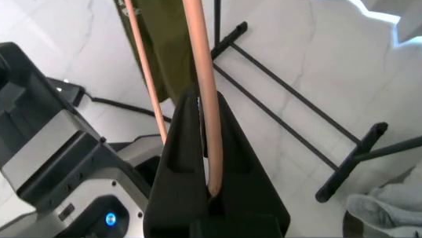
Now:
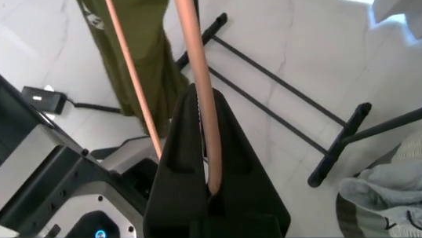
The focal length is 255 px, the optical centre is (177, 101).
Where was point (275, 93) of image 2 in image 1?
[289, 104]
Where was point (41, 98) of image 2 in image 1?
[61, 90]
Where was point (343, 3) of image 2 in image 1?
[367, 20]
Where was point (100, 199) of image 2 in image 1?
[113, 184]
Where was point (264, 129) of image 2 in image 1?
[275, 140]
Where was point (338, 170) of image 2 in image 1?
[348, 187]
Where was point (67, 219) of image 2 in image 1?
[82, 200]
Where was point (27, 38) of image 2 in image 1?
[53, 31]
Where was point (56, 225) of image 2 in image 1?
[70, 204]
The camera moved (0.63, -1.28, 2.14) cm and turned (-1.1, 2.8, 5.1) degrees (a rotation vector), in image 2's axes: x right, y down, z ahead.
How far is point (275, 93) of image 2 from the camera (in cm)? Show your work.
In image 1: (289, 104)
Lens distortion: small
Without the rotation = (289, 104) rotated by (1.1, -2.8, -5.1) degrees = (274, 90)
Parallax in y = 90 − 93 = -3 px, too small to triangulate
Estimated depth ≈ 109.0 cm
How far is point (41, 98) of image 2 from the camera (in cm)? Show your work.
In image 1: (61, 90)
Lens distortion: small
Without the rotation = (61, 90) rotated by (1.1, -2.8, -5.1) degrees = (45, 96)
Parallax in x = 45 − 41 = 4 px, too small to triangulate
Estimated depth ≈ 117.6 cm
